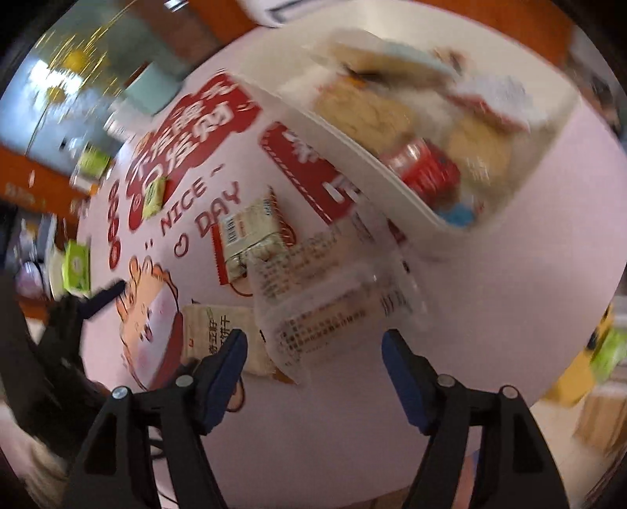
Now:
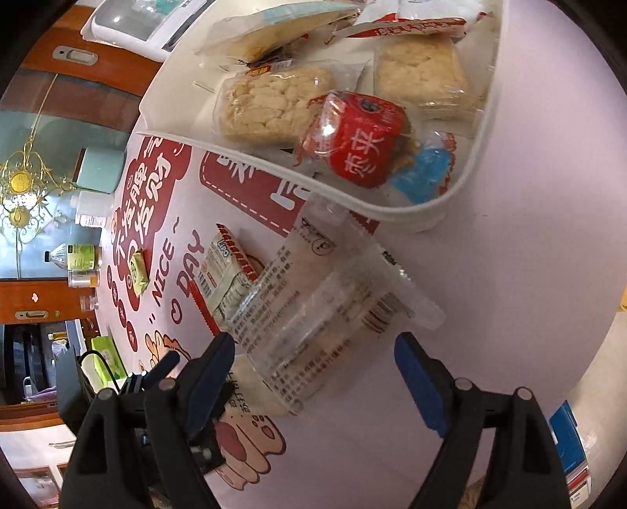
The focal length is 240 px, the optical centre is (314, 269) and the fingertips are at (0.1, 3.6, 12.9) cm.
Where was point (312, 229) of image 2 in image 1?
[360, 222]
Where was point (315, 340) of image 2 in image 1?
[336, 303]
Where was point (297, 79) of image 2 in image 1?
[392, 109]
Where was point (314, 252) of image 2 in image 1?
[359, 239]
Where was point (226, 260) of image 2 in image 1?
[266, 217]
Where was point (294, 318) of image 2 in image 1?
[325, 281]
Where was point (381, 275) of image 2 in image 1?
[398, 275]
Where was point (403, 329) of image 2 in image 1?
[398, 323]
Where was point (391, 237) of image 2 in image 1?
[410, 254]
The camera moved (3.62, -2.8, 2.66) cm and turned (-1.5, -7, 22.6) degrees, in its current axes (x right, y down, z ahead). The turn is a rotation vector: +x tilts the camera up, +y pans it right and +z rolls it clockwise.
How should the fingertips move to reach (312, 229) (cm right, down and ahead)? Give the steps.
Match in image 1: (360, 222)
Lens distortion: small
Corrected for the turn = (360, 222) rotated by (1.5, 7, -22.6) degrees = (367, 194)
Parallax in x = 367 - 312 = 55 px
Pixels from centre = 367 - 314 = 53 px
Depth = (focal length · move right - pixels from centre · move ahead) / parallax = (240 · 3.62 - 53 · 2.66) / 55 = (868.8 - 140.98) / 55 = 727.82 / 55 = 13.2 cm
Right of the camera = (x - centre x) · depth / focal length = (312 - 314) · 13.2 / 240 = -0.1 cm
Down from the camera = (y - centre y) · depth / focal length = (229 - 269) · 13.2 / 240 = -2.2 cm
Offset = (right, down, depth) - fingertips = (-0.1, -2.2, 13.2) - (0.1, 3.6, 12.9) = (-0.2, -5.8, 0.3) cm
Between the fingers? no
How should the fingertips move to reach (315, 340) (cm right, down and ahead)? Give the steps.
Match in image 1: (336, 303)
Lens distortion: small
Corrected for the turn = (336, 303) rotated by (1.5, 7, -22.6) degrees = (376, 280)
Parallax in x = 376 - 315 = 61 px
Pixels from centre = 376 - 314 = 62 px
Depth = (focal length · move right - pixels from centre · move ahead) / parallax = (240 · 3.62 - 62 · 2.66) / 61 = (868.8 - 164.92) / 61 = 703.88 / 61 = 11.5 cm
Right of the camera = (x - centre x) · depth / focal length = (315 - 314) · 11.5 / 240 = 0.0 cm
Down from the camera = (y - centre y) · depth / focal length = (340 - 269) · 11.5 / 240 = 3.4 cm
Offset = (right, down, depth) - fingertips = (0.0, 3.4, 11.5) - (0.1, 3.6, 12.9) = (-0.1, -0.2, -1.4) cm
Between the fingers? yes
